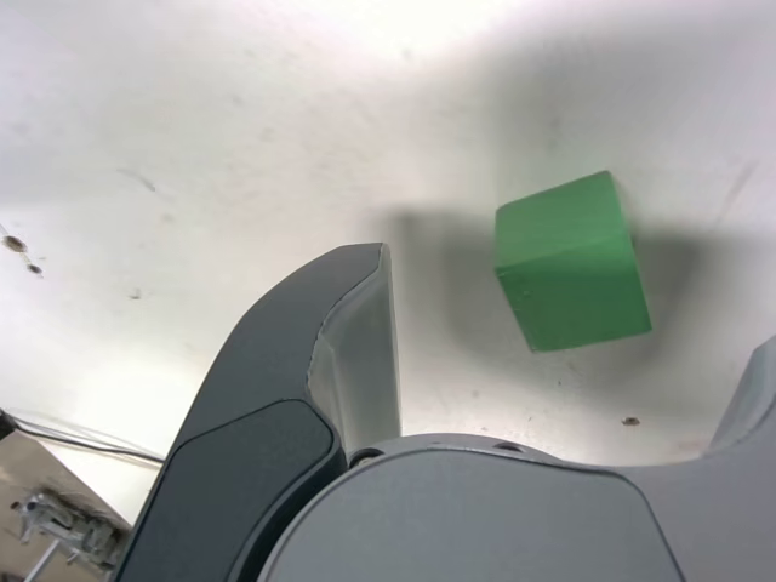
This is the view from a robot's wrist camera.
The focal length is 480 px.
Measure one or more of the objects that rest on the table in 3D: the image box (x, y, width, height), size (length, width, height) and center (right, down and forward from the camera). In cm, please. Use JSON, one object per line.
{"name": "green cube", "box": [496, 172, 155, 180], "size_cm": [4.0, 3.7, 4.0], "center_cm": [6.1, -1.1, 16.0]}

